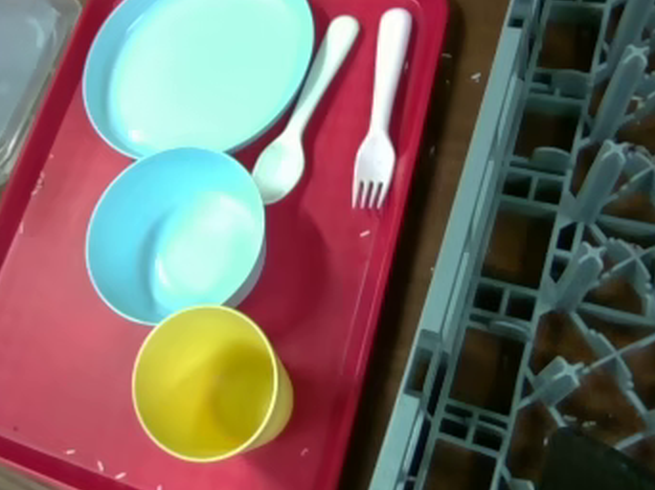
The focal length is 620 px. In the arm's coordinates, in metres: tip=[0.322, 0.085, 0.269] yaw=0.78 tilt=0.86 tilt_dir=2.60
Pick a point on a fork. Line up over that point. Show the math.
Fork: pixel (382, 96)
Going straight down, the gripper lands at: (380, 478)
Gap right in the image ≈ 0.019 m
Gap up in the image ≈ 0.239 m
Image right, in the arm's axes = (cos(yaw), sin(yaw)) = (cos(0.78), sin(0.78)) = (0.711, 0.703)
Image up, in the arm's axes = (-sin(yaw), cos(yaw)) = (-0.703, 0.711)
Move = gap right · image right + gap up · image up = 0.019 · (0.711, 0.703) + 0.239 · (-0.703, 0.711) = (-0.155, 0.183) m
New position = tip + move = (0.322, 0.085) + (-0.155, 0.183) = (0.167, 0.268) m
Distance to move = √((-0.155)² + 0.183²) = 0.240 m
Lined up to begin with (within 0.02 m)? 0.240 ≥ 0.02, so no
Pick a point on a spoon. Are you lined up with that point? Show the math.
Spoon: pixel (282, 165)
Going straight down, the gripper lands at: (380, 478)
Gap right in the image ≈ -0.051 m
Gap up in the image ≈ 0.197 m
Image right, in the arm's axes = (cos(yaw), sin(yaw)) = (cos(0.78), sin(0.78)) = (0.711, 0.703)
Image up, in the arm's axes = (-sin(yaw), cos(yaw)) = (-0.703, 0.711)
Move = gap right · image right + gap up · image up = -0.051 · (0.711, 0.703) + 0.197 · (-0.703, 0.711) = (-0.175, 0.104) m
New position = tip + move = (0.322, 0.085) + (-0.175, 0.104) = (0.147, 0.189) m
Distance to move = √((-0.175)² + 0.104²) = 0.204 m
Lined up (within 0.02 m)? 0.204 ≥ 0.02, so no
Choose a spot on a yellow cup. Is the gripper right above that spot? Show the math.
Yellow cup: pixel (203, 385)
Going straight down, the gripper lands at: (380, 478)
Gap right in the image ≈ -0.095 m
Gap up in the image ≈ 0.049 m
Image right, in the arm's axes = (cos(yaw), sin(yaw)) = (cos(0.78), sin(0.78)) = (0.711, 0.703)
Image up, in the arm's axes = (-sin(yaw), cos(yaw)) = (-0.703, 0.711)
Move = gap right · image right + gap up · image up = -0.095 · (0.711, 0.703) + 0.049 · (-0.703, 0.711) = (-0.102, -0.032) m
New position = tip + move = (0.322, 0.085) + (-0.102, -0.032) = (0.220, 0.053) m
Distance to move = √((-0.102)² + (-0.032)²) = 0.107 m
Lined up (within 0.02 m)? 0.107 ≥ 0.02, so no
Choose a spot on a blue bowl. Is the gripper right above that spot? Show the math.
Blue bowl: pixel (175, 234)
Going straight down, the gripper lands at: (380, 478)
Gap right in the image ≈ -0.130 m
Gap up in the image ≈ 0.158 m
Image right, in the arm's axes = (cos(yaw), sin(yaw)) = (cos(0.78), sin(0.78)) = (0.711, 0.703)
Image up, in the arm's axes = (-sin(yaw), cos(yaw)) = (-0.703, 0.711)
Move = gap right · image right + gap up · image up = -0.130 · (0.711, 0.703) + 0.158 · (-0.703, 0.711) = (-0.204, 0.021) m
New position = tip + move = (0.322, 0.085) + (-0.204, 0.021) = (0.118, 0.106) m
Distance to move = √((-0.204)² + 0.021²) = 0.205 m
Lined up (within 0.02 m)? 0.205 ≥ 0.02, so no
